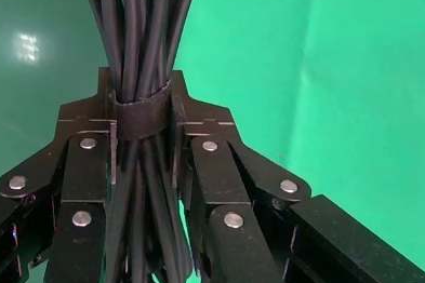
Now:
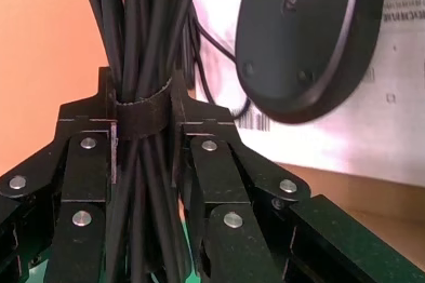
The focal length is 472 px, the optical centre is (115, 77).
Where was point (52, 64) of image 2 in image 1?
out of view
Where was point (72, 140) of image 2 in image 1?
on the gripper
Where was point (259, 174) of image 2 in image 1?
on the gripper
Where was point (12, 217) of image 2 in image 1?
on the gripper
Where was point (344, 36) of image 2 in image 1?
out of view
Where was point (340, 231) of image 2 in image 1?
on the gripper
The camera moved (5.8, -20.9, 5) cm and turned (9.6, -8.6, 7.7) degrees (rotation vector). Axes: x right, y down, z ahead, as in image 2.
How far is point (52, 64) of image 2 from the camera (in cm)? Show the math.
Match in image 1: out of view, so can't triangulate
Estimated depth: about 30.1 cm
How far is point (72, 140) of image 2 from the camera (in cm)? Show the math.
Match in image 1: it moves with the camera, so can't triangulate
Estimated depth: about 12.6 cm
